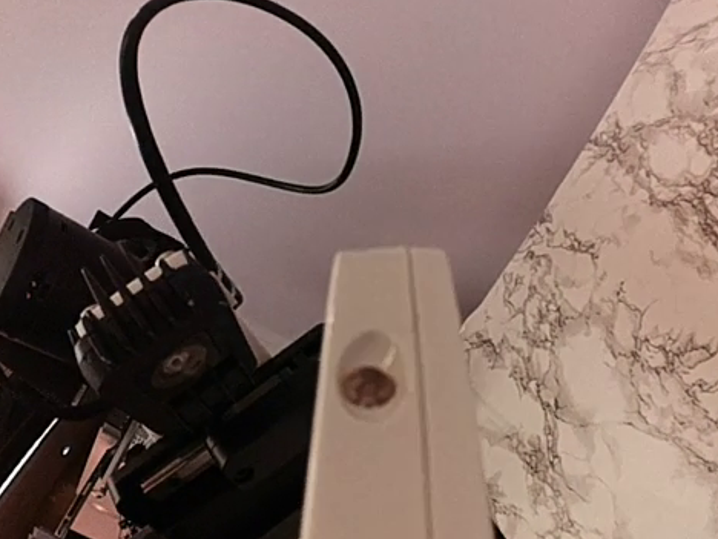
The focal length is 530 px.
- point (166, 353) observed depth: 11.4cm
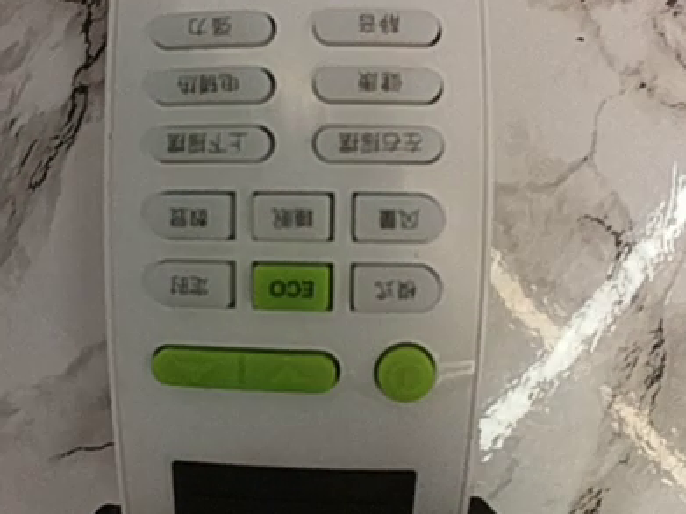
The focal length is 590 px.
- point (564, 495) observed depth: 10.8cm
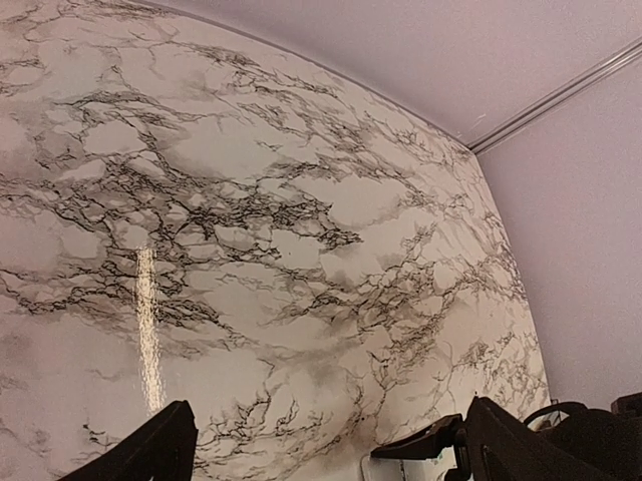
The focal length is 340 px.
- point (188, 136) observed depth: 30.3cm
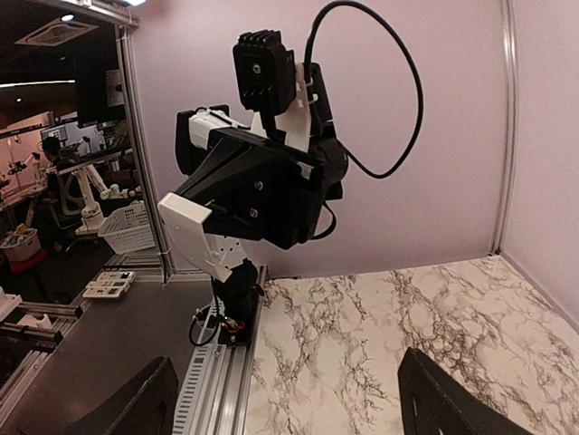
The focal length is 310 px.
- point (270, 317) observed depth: 67.7cm
